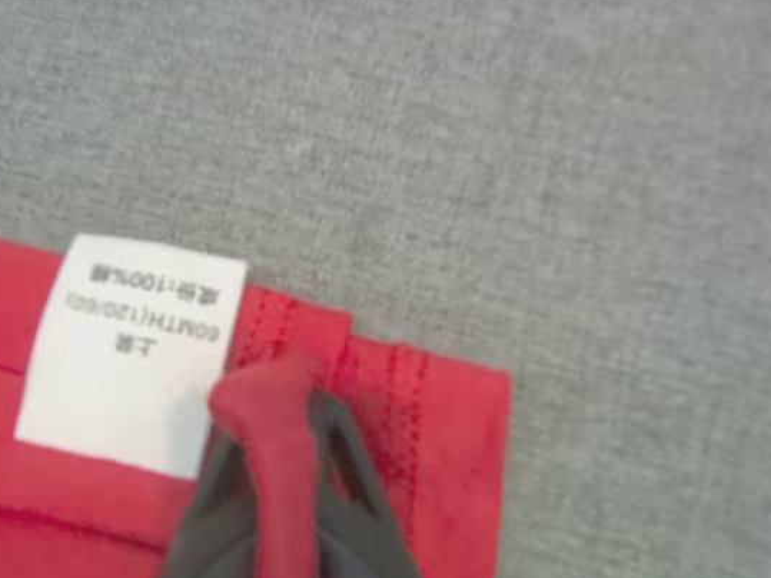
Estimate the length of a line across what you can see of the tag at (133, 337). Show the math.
Actual size ≈ 3.2 cm
Edge pixels: (105, 458), (156, 243)
Size in the image = sqrt((156 - 105)^2 + (458 - 243)^2) = 221 px
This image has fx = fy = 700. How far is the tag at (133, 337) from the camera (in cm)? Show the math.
Depth = focal length * actual size / size in the image = 700 * 3.2 / 221 = 10.1 cm
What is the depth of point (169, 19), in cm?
11.5
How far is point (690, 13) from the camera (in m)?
0.11
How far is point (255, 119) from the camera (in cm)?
11.2
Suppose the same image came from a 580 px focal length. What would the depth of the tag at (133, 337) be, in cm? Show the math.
Depth = focal length * actual size / size in the image = 580 * 3.2 / 221 = 8.4 cm
